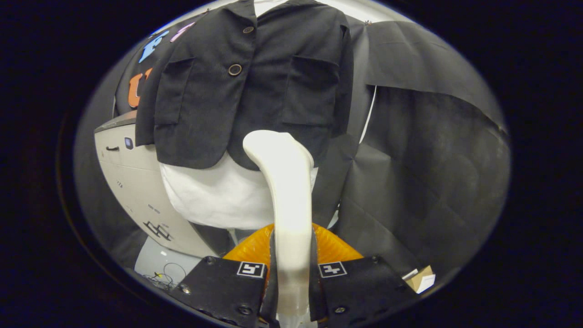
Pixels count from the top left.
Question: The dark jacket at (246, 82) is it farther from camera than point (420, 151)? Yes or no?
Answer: No

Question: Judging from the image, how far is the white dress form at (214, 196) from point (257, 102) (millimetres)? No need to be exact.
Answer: Around 214 mm

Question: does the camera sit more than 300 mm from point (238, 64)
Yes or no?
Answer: No

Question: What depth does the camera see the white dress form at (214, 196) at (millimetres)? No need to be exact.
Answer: Around 252 mm

